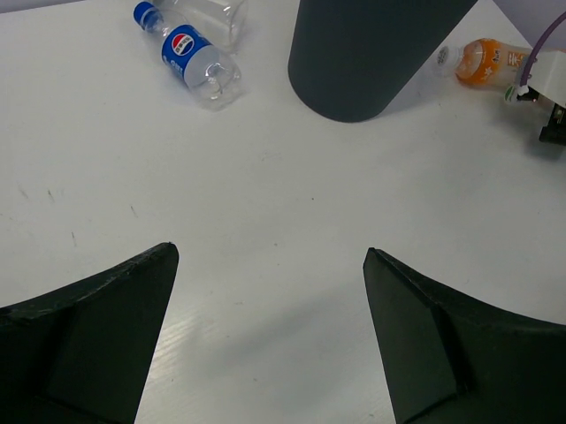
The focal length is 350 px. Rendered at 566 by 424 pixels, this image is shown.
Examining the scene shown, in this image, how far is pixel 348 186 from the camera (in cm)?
44.1

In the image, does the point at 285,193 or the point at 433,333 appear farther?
the point at 285,193

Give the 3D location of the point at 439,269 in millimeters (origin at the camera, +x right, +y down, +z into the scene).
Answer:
(193, 67, 426)

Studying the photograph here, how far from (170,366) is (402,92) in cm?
47.6

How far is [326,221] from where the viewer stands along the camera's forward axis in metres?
0.42

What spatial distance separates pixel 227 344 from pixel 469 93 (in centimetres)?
51.8

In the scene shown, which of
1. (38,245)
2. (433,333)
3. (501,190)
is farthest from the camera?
(501,190)

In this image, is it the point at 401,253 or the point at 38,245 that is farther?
the point at 401,253

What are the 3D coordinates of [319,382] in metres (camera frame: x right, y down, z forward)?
(0.037, 0.171, 0.353)

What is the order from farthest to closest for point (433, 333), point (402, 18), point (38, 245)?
point (38, 245) > point (402, 18) > point (433, 333)

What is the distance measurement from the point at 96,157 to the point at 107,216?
7.3 centimetres

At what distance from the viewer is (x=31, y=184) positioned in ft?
1.20

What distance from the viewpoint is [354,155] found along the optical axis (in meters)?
0.46

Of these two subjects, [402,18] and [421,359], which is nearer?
[421,359]

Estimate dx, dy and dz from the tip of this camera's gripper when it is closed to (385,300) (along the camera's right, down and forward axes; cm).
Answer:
(4.1, 1.3, -3.1)

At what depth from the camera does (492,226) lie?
46.4cm

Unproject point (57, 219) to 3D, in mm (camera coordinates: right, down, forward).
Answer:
(-235, 4, 358)

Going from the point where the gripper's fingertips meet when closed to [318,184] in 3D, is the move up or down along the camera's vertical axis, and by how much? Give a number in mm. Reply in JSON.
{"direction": "up", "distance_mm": 55}

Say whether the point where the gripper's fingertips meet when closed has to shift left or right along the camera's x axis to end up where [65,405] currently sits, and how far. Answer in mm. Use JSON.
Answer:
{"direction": "left", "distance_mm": 43}

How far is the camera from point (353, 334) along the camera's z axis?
1.236 ft

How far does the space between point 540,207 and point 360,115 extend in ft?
0.97

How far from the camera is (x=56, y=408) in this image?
7.6cm

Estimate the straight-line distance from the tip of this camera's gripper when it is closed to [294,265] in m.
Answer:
0.24

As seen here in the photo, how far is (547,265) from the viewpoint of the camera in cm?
46.0

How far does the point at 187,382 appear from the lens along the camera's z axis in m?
0.33

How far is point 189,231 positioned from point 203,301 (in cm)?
7.7

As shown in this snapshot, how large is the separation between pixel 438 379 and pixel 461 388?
10 millimetres
